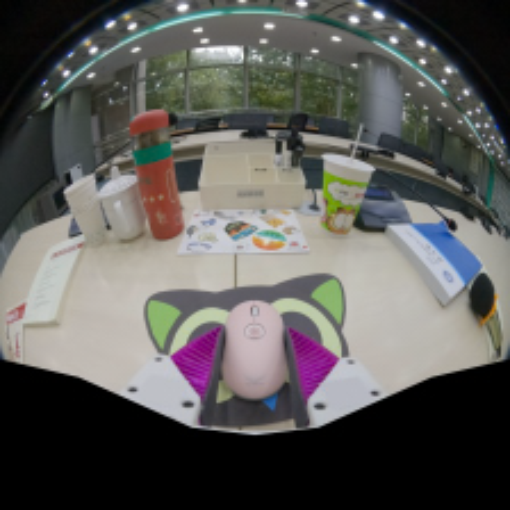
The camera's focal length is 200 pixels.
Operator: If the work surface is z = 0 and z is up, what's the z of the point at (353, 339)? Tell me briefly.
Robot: Its height is 0.0 centimetres.
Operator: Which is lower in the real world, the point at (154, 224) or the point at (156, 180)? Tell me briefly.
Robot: The point at (154, 224) is lower.
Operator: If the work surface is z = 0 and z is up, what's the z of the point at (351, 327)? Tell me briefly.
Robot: Its height is 0.0 centimetres.
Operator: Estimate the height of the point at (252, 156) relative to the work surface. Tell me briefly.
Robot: Its height is 9.2 centimetres.
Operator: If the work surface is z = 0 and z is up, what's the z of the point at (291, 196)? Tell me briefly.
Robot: It's 2.8 centimetres up.
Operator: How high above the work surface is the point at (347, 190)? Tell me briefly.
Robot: Its height is 9.4 centimetres.
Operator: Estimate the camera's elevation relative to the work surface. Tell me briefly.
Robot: It's 19.6 centimetres up.
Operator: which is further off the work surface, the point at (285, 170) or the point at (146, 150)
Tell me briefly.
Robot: It's the point at (146, 150).
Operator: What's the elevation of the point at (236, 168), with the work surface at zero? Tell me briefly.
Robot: Its height is 7.2 centimetres.
